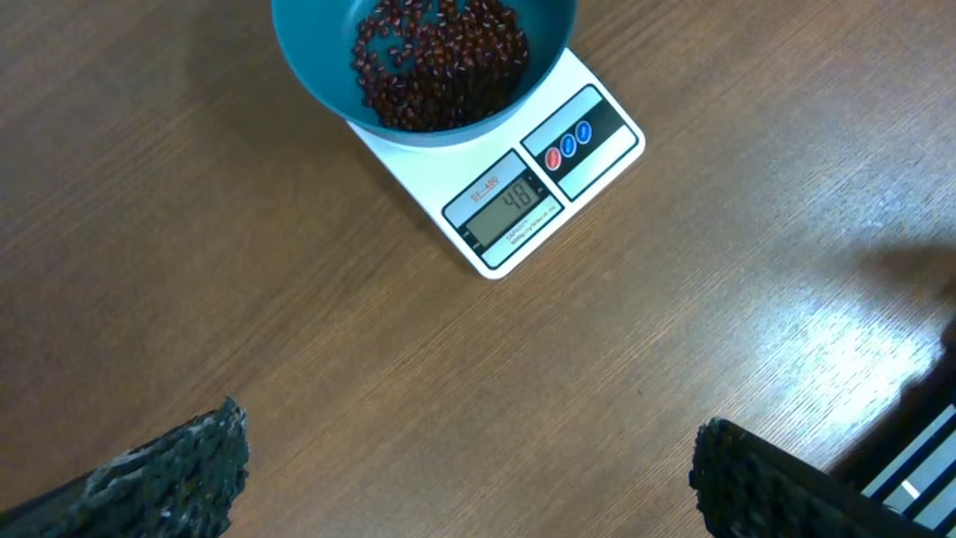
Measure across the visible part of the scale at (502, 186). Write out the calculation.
Real span ≈ 15.3 cm
Edge pixels: (421, 206), (583, 64)
Span in the image = √((583 - 421)² + (206 - 64)²) = 215 px
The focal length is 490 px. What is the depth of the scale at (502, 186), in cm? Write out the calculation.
Depth = focal length × real span / span in the image = 490 × 15.3 / 215 = 34.9 cm
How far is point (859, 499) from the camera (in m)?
0.065
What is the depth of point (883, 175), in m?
0.355
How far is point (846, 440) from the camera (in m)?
0.333
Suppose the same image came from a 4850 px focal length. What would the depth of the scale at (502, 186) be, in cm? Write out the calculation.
Depth = focal length × real span / span in the image = 4850 × 15.3 / 215 = 345.1 cm
